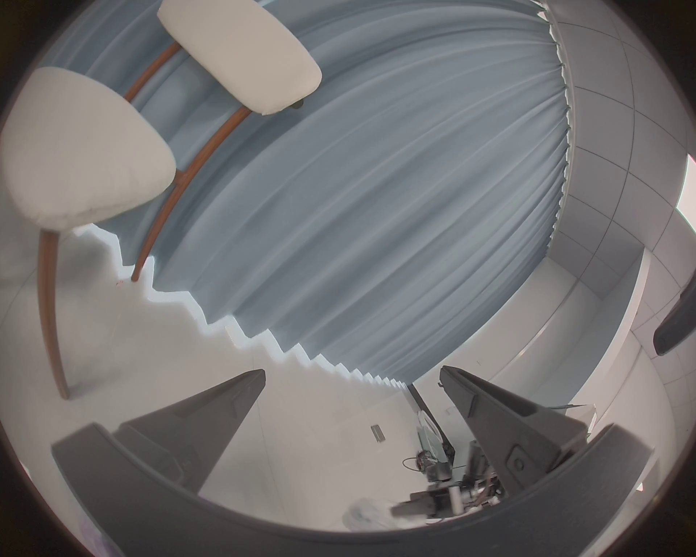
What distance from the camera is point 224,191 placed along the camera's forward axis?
388 millimetres

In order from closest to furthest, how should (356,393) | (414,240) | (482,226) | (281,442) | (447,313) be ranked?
(281,442), (414,240), (482,226), (356,393), (447,313)

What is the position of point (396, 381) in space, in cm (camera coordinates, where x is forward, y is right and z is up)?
(209.2, 59.0, -125.8)

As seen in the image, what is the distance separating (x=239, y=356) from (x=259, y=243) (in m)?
0.445

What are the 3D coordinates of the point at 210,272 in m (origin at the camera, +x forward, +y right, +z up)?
(0.554, -0.467, 0.021)

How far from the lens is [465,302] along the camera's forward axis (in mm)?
1373

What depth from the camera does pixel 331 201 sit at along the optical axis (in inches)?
19.66

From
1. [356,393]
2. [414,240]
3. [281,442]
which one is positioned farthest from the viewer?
[356,393]

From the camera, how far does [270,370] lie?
72.0 cm

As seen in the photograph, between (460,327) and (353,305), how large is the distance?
4.469 ft

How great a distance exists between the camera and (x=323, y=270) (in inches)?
25.32

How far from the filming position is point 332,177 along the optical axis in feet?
1.628

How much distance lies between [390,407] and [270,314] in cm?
140.5

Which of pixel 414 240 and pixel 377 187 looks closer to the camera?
pixel 377 187

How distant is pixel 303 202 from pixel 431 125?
470 mm

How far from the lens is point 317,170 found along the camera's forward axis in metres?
0.500

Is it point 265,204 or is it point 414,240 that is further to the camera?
point 414,240

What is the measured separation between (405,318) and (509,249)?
1033 millimetres

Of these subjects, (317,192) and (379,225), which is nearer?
(317,192)

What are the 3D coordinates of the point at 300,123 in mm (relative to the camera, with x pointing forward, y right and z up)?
(361, -112, 369)

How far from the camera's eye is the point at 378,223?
0.613m

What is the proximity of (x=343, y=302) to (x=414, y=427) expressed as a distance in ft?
5.484

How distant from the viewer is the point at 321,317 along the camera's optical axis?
2.648ft
